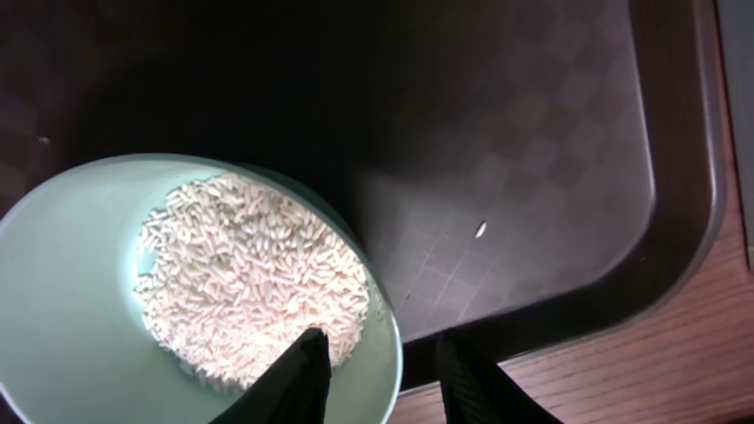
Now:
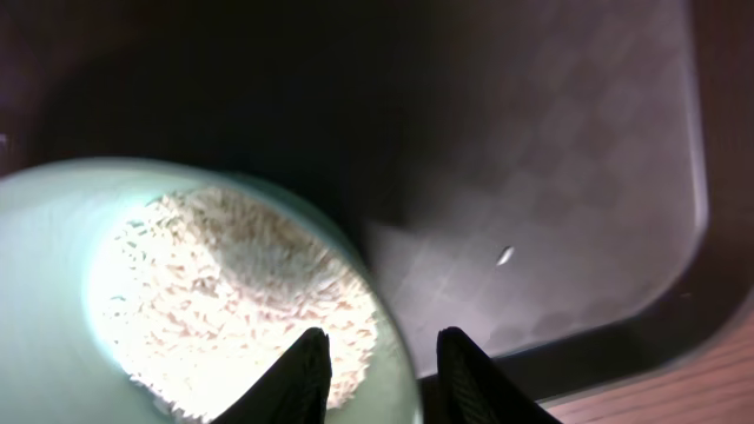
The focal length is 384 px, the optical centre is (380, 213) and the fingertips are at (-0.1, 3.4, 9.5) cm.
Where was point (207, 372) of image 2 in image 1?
[225, 336]
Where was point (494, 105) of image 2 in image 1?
[464, 97]
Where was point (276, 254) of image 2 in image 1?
[280, 233]
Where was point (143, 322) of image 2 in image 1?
[168, 295]
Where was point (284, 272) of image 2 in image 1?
[288, 247]
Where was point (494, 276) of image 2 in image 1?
[471, 248]
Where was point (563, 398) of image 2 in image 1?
[534, 353]
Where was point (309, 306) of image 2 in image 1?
[310, 275]
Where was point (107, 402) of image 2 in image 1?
[140, 364]
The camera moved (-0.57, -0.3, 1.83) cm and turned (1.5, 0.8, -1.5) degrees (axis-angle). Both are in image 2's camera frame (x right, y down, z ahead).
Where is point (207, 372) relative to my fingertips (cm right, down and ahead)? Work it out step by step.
Same point in image 1: (225, 336)
Lens distortion: small
With the camera's turn undone = (225, 336) rotated by (-1.5, -0.8, 1.5) degrees = (214, 344)
Parallax in y = 344 - 372 = -28 px
Pixels from centre = 344 - 213 = 131 px
Depth = (focal length × move down - pixels from centre × move ahead) / parallax = (384 × (-0.3) - 131 × 1.83) / (-28) = (-115.2 - 239.73) / (-28) = -354.93 / (-28) = 12.7 cm
Right of the camera = (x - centre x) × depth / focal length = (207 - 380) × 12.7 / 384 = -5.7 cm
Down from the camera = (y - centre y) × depth / focal length = (372 - 213) × 12.7 / 384 = 5.3 cm
From the fingertips = (right, down, depth) - fingertips = (-5.7, 5.3, 12.7) - (-0.1, 3.4, 9.5) = (-5.6, 1.9, 3.2) cm
Between the fingers? no
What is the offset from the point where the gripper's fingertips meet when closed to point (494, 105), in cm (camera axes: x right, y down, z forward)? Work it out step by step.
Same point in image 1: (464, 97)
Lens distortion: small
With the camera's turn undone = (464, 97) rotated by (-1.5, -0.8, 1.5) degrees = (461, 110)
Parallax in x = 461 - 494 = -33 px
Pixels from centre = 461 - 380 = 81 px
Depth = (focal length × move right - pixels from centre × move ahead) / parallax = (384 × (-0.57) - 81 × 1.83) / (-33) = (-218.88 - 148.23) / (-33) = -367.11 / (-33) = 11.1 cm
Right of the camera = (x - centre x) × depth / focal length = (494 - 380) × 11.1 / 384 = 3.3 cm
Down from the camera = (y - centre y) × depth / focal length = (105 - 213) × 11.1 / 384 = -3.1 cm
From the fingertips = (right, down, depth) - fingertips = (3.3, -3.1, 11.1) - (-0.1, 3.4, 9.5) = (3.4, -6.5, 1.6) cm
Between the fingers? no
